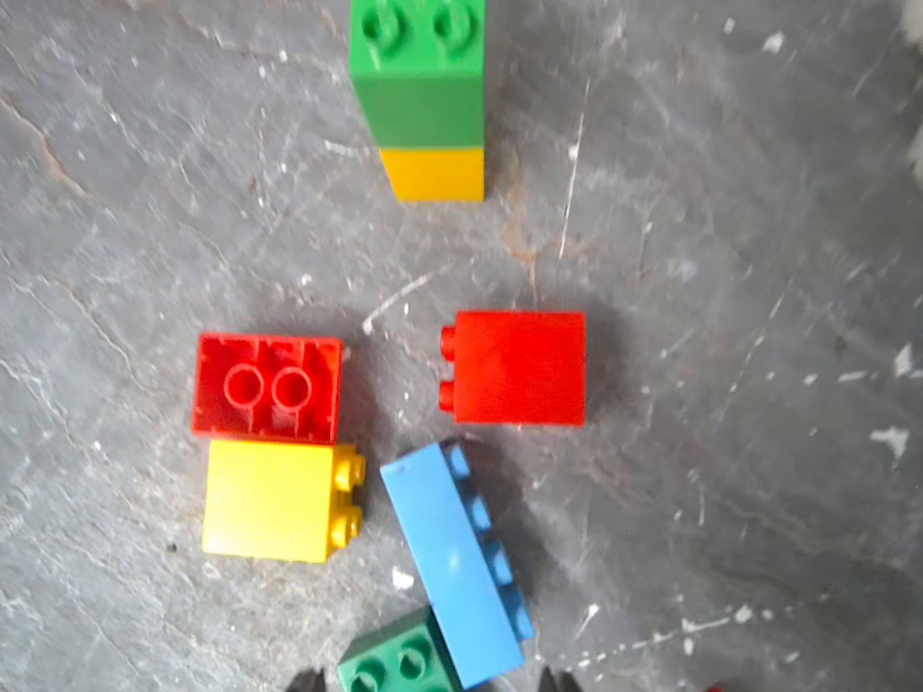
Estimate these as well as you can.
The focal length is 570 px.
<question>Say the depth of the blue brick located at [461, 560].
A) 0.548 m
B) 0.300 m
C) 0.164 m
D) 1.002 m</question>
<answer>C</answer>
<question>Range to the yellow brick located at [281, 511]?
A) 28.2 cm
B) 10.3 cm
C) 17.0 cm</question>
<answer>C</answer>
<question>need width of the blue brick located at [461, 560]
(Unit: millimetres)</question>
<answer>26 mm</answer>
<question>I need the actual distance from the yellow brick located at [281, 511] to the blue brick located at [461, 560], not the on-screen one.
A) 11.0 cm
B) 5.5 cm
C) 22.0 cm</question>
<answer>B</answer>
